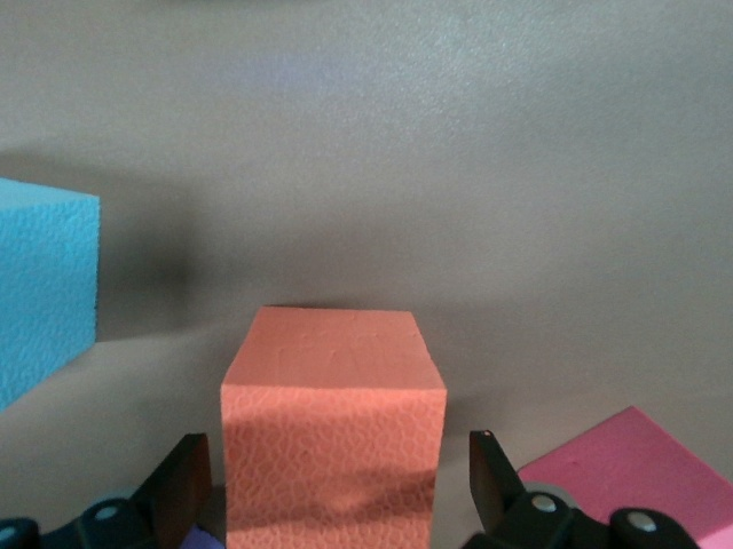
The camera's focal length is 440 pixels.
How far is it from the fingertips to the orange block at pixel (331, 440), in m? Roughly is fine. Reply in plain English.
Answer: Close to 0.05 m.
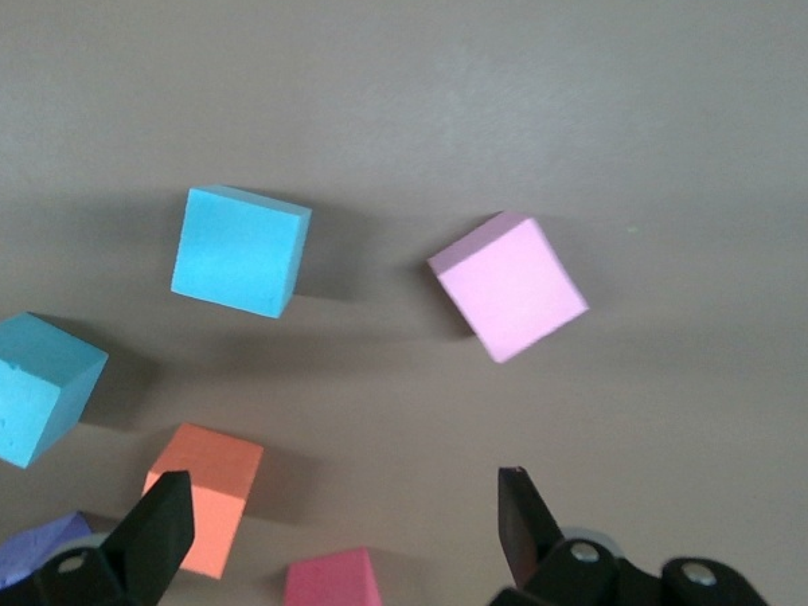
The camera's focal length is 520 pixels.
How far is it from the fingertips to the pink block at pixel (508, 286), in m? Roughly is fine. Reply in plain English.
Answer: Close to 0.15 m.
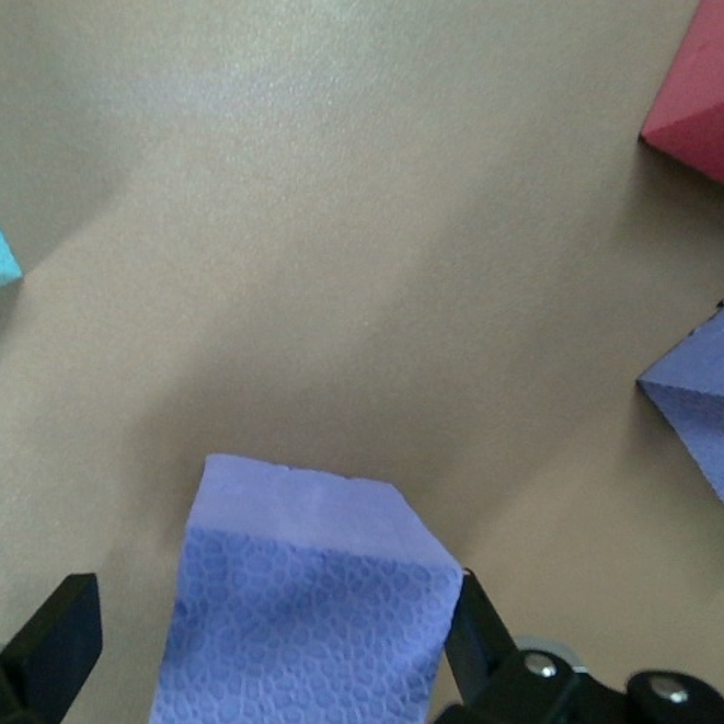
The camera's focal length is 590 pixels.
How far is it from the fingertips to the purple block at pixel (300, 604), in m? Roughly is fine. Reply in plain English.
Answer: Close to 0.05 m.
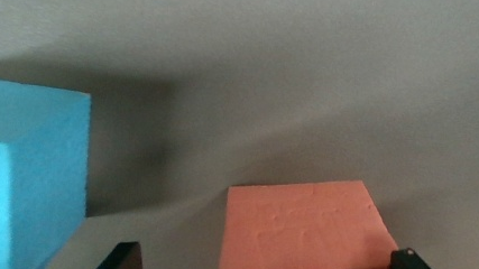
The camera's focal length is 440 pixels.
How far is it from the fingertips to the orange block at pixel (302, 260), in m? Roughly is fine. Reply in plain English.
Answer: Close to 0.03 m.
